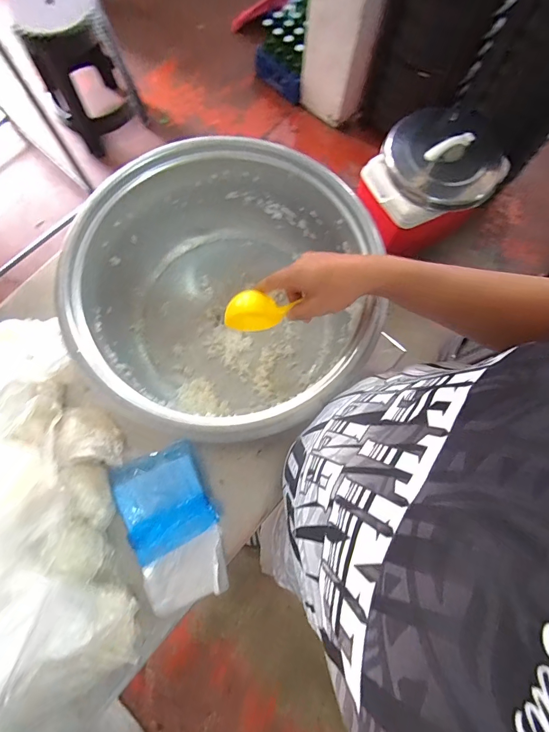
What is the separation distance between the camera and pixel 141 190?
1.834 ft

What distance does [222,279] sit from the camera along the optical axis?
27.35 inches

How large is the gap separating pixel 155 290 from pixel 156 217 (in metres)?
0.127

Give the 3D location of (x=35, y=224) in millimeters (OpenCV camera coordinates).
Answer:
(-1064, -630, 1691)

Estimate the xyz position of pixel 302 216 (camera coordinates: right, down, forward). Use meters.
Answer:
(0.048, -0.256, 0.651)

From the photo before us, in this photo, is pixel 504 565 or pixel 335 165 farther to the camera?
pixel 335 165

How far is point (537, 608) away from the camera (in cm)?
14.0

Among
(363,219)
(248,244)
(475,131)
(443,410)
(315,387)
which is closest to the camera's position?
(443,410)

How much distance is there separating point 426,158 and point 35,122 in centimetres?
160.2

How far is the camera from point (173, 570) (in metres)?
0.567

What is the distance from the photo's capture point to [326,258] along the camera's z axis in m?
0.453

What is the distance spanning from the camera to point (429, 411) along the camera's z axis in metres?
0.262

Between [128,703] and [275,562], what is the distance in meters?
1.011

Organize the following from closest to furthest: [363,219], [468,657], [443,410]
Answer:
1. [468,657]
2. [443,410]
3. [363,219]

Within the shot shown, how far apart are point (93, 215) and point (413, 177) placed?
3.554ft

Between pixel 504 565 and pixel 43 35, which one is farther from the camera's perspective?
pixel 43 35

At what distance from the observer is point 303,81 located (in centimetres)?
169.7

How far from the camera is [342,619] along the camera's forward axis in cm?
20.7

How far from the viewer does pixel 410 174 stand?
125.2cm

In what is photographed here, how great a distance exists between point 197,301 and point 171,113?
1.795 meters

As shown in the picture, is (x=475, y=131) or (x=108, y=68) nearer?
(x=475, y=131)

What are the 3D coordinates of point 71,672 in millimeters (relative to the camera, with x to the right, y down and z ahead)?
(-264, 400, 495)
